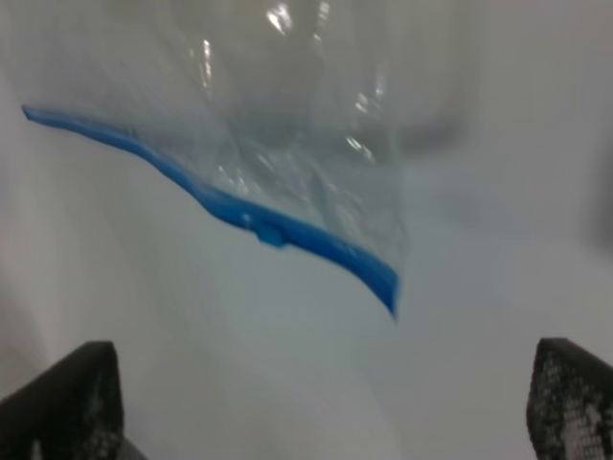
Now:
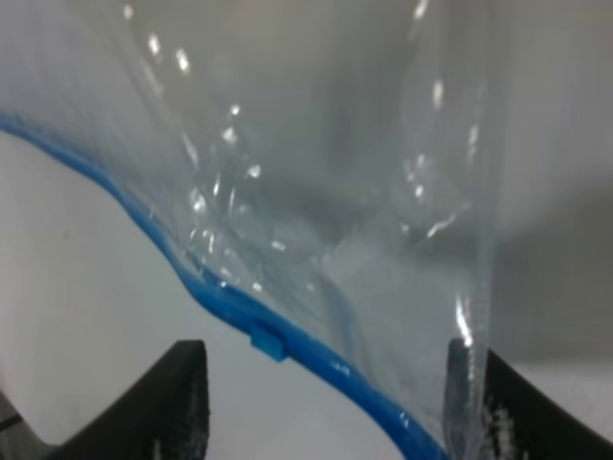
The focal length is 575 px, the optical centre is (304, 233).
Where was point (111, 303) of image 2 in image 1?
[144, 264]
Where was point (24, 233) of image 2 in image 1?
[67, 216]
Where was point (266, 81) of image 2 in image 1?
[256, 39]
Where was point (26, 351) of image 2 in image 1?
[69, 331]
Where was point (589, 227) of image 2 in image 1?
[476, 106]
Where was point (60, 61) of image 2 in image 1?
[98, 54]
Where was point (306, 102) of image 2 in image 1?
[285, 49]
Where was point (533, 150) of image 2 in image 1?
[436, 57]
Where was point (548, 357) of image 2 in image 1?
[463, 213]
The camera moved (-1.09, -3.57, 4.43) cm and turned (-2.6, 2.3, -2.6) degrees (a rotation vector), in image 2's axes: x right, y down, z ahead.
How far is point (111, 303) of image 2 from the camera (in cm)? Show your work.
Match in image 1: (144, 264)
Lens distortion: small
Corrected for the turn = (144, 264) rotated by (2.6, -2.3, 2.6) degrees = (118, 230)
Shift in y = 230 - 303 = -73 px
Pixels from centre = 230 - 233 = -3 px
Depth = (focal length * move down - pixels from centre * move ahead) / shift = (575 * (-3.57) - (-3) * 4.43) / (-73) = (-2052.75 - (-13.29)) / (-73) = -2039.46 / (-73) = 27.9 cm
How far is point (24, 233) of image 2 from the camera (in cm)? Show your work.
Match in image 1: (67, 216)
Lens distortion: small
Corrected for the turn = (67, 216) rotated by (2.6, -2.3, 2.6) degrees = (40, 178)
Shift in y = 178 - 233 = -55 px
Pixels from centre = 178 - 233 = -55 px
Depth = (focal length * move down - pixels from centre * move ahead) / shift = (575 * (-3.57) - (-55) * 4.43) / (-55) = (-2052.75 - (-243.65)) / (-55) = -1809.1 / (-55) = 32.9 cm
